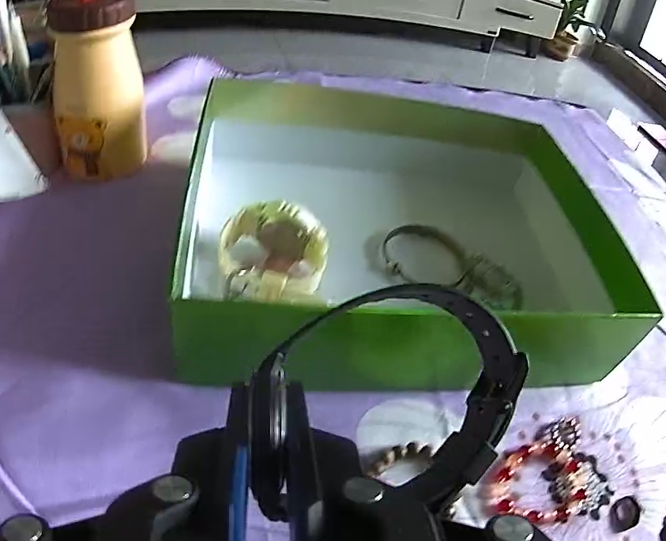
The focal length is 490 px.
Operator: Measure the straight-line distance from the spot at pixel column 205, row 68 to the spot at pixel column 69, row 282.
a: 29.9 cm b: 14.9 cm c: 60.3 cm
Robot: a
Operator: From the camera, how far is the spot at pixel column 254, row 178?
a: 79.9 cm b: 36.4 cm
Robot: b
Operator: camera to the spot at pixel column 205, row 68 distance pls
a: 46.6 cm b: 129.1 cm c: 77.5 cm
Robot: a
